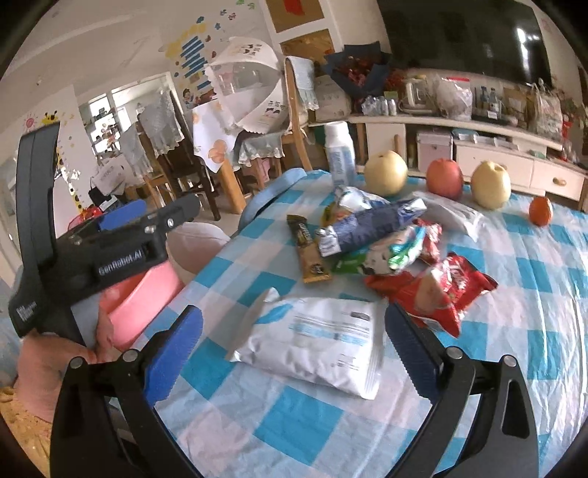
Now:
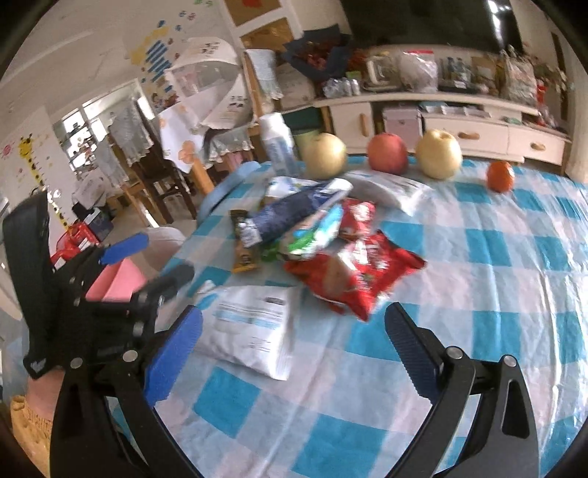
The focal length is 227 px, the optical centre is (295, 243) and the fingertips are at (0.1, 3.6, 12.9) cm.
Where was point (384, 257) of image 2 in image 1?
[464, 278]
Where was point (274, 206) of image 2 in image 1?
[357, 216]
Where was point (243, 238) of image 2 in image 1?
[320, 246]
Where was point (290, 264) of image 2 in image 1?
[372, 279]
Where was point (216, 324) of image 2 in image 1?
[295, 339]
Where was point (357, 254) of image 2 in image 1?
[444, 274]
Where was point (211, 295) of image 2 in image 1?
[283, 305]
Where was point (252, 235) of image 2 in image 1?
[332, 244]
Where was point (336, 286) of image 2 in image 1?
[427, 304]
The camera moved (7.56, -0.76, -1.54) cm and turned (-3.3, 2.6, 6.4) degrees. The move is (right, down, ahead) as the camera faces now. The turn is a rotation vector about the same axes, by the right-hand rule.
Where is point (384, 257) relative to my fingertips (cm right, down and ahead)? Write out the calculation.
Same point in image 1: (464, 278)
Lens distortion: too large to triangulate
Estimated depth ~ 19.4 cm
Right of the camera ~ 8.0 cm
Down from the camera ~ 1.2 cm
Offset = (right, down, depth) - fingertips = (8.0, 1.2, 19.4) - (0.1, 3.6, 12.9) = (7.9, -2.4, 6.5) cm
Between the fingers? no
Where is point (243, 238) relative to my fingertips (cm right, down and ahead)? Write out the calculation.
Same point in image 1: (320, 246)
Lens distortion: small
Without the rotation = (320, 246) rotated by (3.3, -2.6, -6.4) degrees = (309, 231)
Shift in x = 309 - 243 = 66 px
Pixels from centre = 309 - 295 = 14 px
Depth = (focal length * move right - pixels from centre * move ahead) / shift = (227 * 7.56 - 14 * (-1.54)) / 66 = (1716.12 - (-21.56)) / 66 = 1737.68 / 66 = 26.3 cm
Right of the camera ~ -6.2 cm
Down from the camera ~ -0.6 cm
Offset = (right, down, depth) - fingertips = (-6.2, -0.6, 26.3) - (0.1, 3.6, 12.9) = (-6.3, -4.2, 13.4) cm
Between the fingers? no
